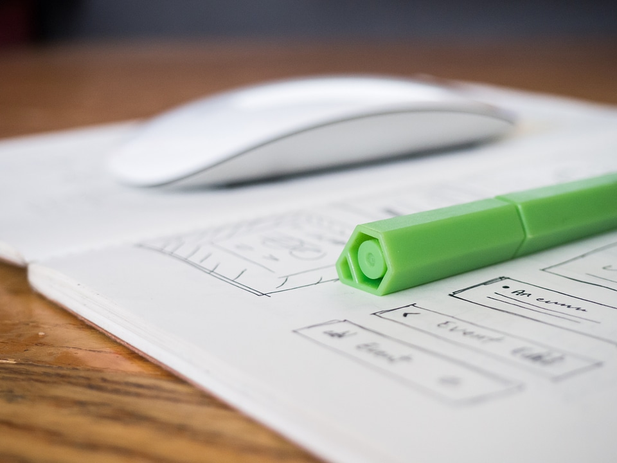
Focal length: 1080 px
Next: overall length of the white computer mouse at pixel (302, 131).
10.6 cm
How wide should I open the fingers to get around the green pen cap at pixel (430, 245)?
1.2 cm
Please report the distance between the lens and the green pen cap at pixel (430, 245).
19.5 cm
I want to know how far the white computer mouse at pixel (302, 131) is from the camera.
27.5 cm
